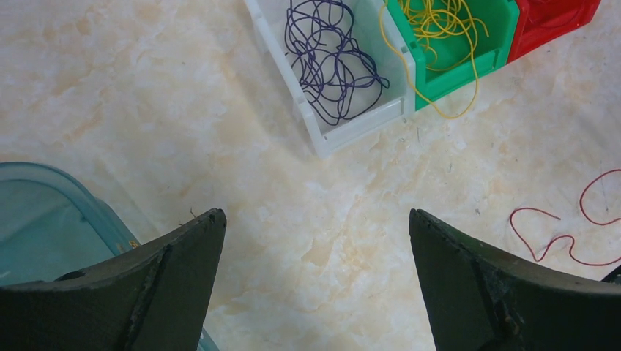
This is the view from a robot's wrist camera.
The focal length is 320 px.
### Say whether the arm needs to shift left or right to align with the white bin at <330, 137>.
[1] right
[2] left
1

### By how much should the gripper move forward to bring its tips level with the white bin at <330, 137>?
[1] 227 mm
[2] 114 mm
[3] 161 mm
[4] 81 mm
3

